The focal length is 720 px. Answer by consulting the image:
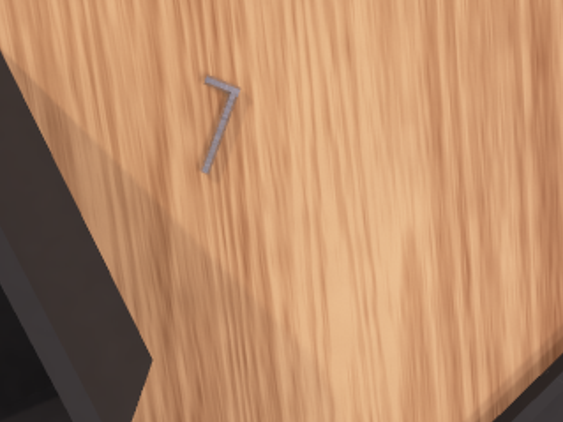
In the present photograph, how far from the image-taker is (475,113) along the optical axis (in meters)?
0.29

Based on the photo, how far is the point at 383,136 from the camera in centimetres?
29.4

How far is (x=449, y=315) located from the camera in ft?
1.01

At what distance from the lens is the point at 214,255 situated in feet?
0.97

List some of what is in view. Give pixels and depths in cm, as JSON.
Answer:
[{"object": "hex key", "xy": [223, 119], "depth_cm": 28.6}]

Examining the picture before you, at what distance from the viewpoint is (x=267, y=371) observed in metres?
0.31

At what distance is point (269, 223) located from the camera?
0.30m

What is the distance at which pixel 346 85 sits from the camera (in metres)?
0.29
